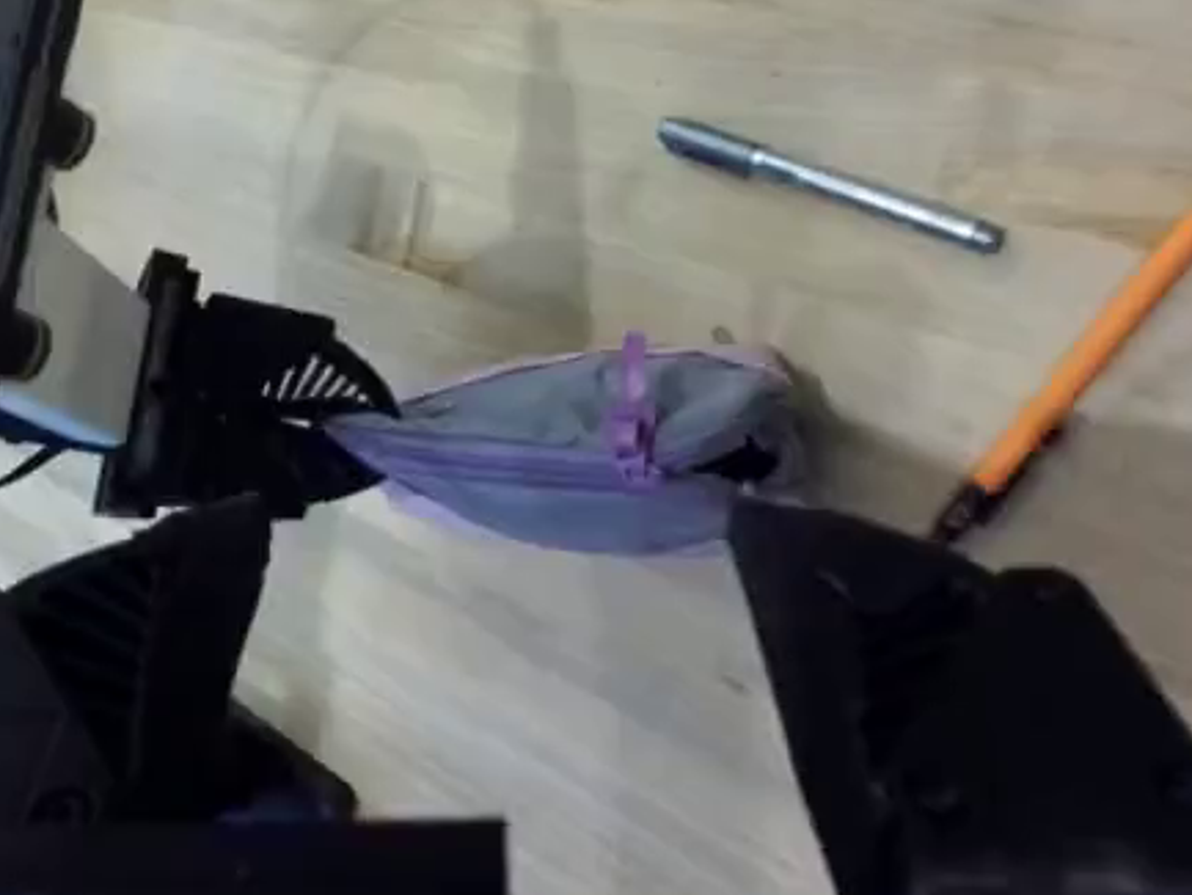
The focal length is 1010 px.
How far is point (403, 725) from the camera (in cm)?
54.7
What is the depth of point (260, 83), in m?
0.574
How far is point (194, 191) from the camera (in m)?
0.615
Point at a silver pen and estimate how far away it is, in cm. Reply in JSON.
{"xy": [689, 136], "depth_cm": 41.6}
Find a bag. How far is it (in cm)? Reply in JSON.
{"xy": [584, 450], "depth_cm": 35.8}
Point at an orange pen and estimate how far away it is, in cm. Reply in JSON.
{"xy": [1179, 251], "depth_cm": 32.4}
